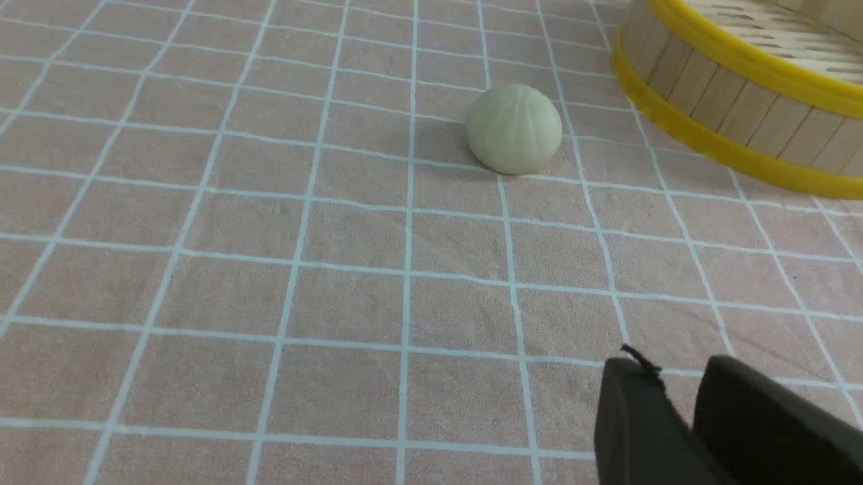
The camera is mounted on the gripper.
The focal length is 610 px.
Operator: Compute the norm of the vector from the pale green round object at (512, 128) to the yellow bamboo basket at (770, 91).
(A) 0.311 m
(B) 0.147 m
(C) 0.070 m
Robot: B
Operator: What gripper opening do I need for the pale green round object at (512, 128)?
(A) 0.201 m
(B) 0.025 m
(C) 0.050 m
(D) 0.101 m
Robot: C
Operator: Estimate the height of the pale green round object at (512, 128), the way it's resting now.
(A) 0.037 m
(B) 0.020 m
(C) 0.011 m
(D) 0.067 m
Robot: A
